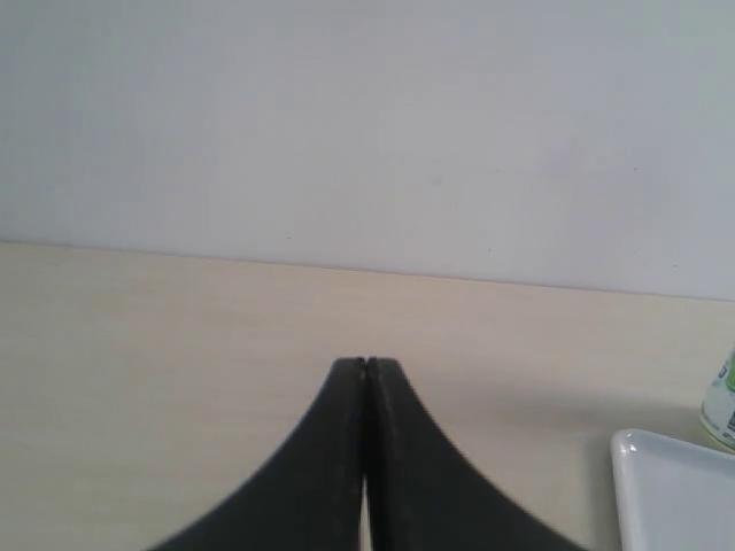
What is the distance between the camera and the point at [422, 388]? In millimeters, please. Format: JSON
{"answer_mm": 497}
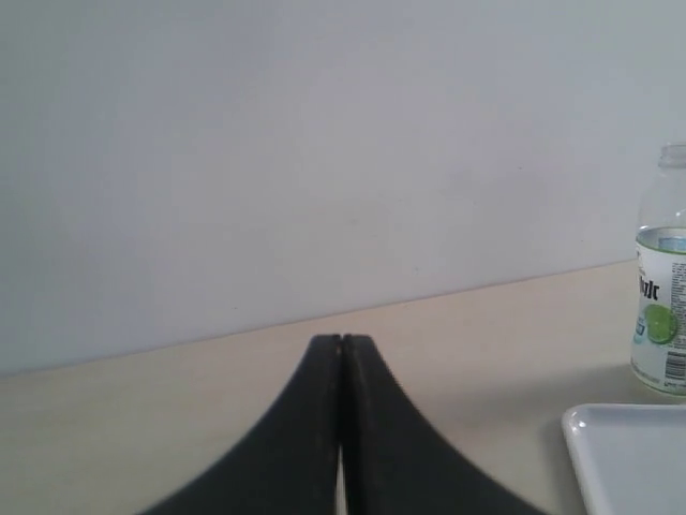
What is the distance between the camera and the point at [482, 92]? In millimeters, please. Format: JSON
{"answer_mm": 658}
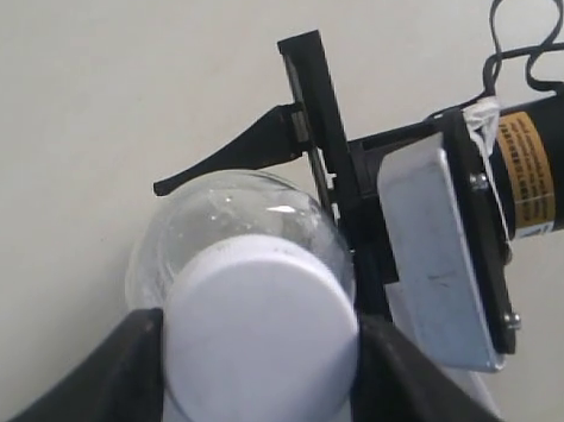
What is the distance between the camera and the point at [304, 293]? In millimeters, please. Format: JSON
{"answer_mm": 102}
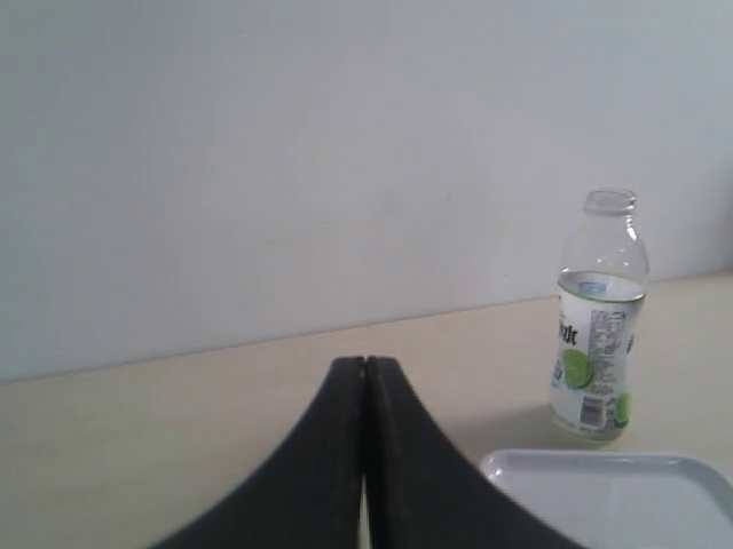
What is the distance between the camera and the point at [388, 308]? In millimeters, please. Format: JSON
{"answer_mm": 746}
